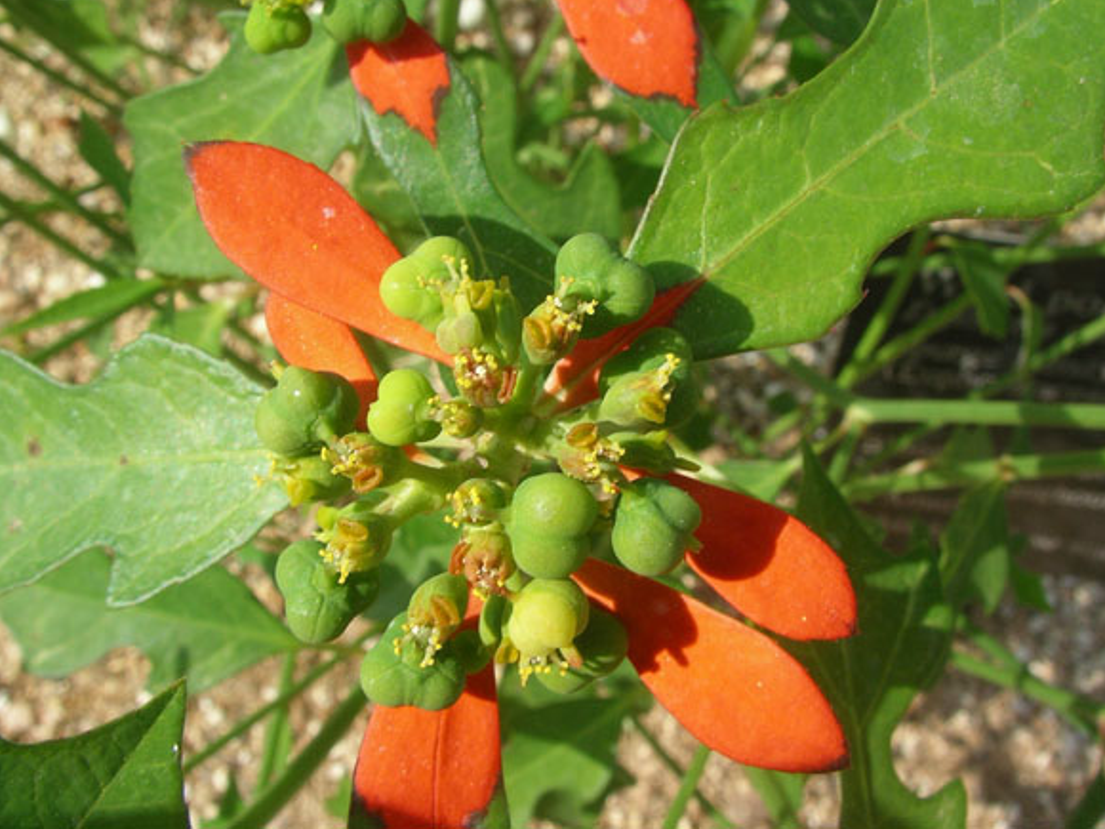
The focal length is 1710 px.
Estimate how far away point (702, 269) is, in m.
0.09
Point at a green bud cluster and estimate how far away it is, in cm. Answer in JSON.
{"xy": [490, 475], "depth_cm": 9.5}
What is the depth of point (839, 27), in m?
0.11
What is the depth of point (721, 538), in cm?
9.3
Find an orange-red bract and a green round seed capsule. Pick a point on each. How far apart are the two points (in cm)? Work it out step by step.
Orange-red bract: at (721, 675), depth: about 9.3 cm
Green round seed capsule: at (321, 593), depth: about 9.0 cm
Offset in the image plane: about 2.2 cm
Depth offset = 9.3 - 9.0 = 0.3 cm
Total distance = sqrt(offset in the image plane^2 + depth offset^2) = sqrt(2.2^2 + 0.3^2) = 2.2 cm
